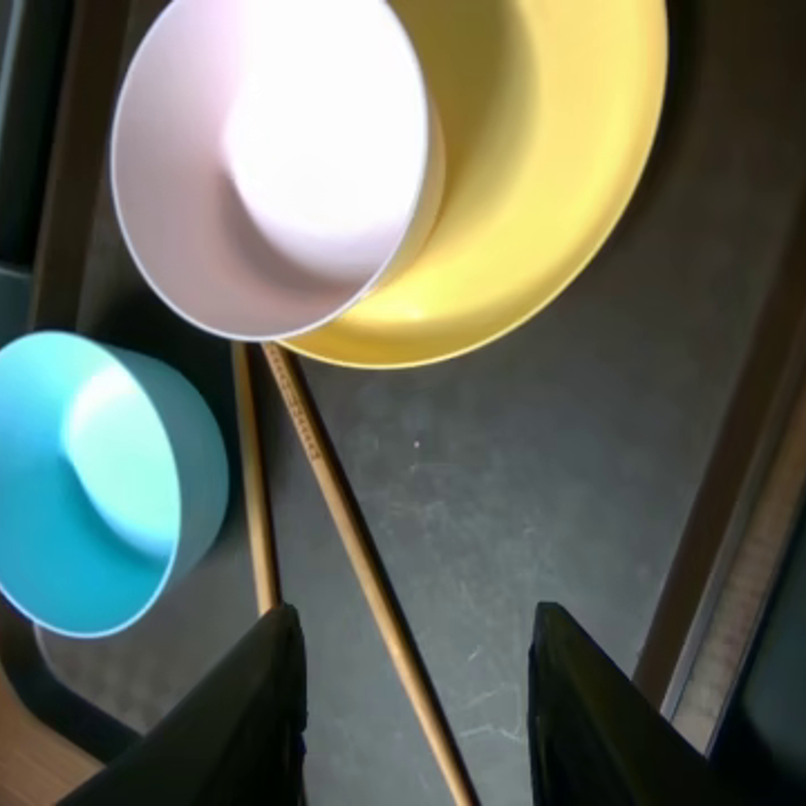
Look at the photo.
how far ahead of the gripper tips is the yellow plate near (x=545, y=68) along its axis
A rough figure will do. Estimated 19 centimeters.
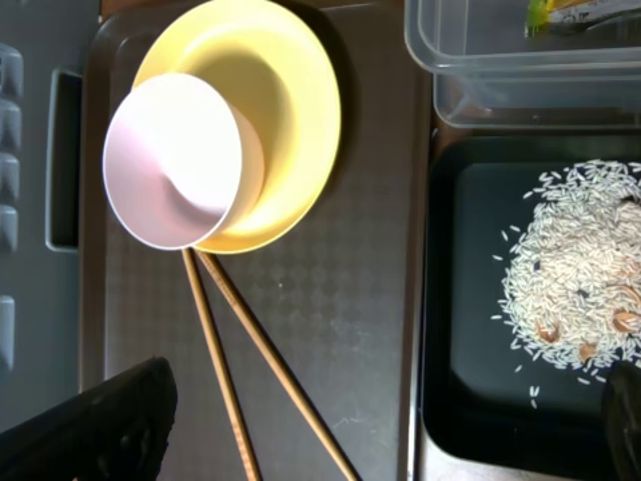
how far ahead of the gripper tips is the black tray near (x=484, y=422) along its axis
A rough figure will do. Estimated 14 centimeters.
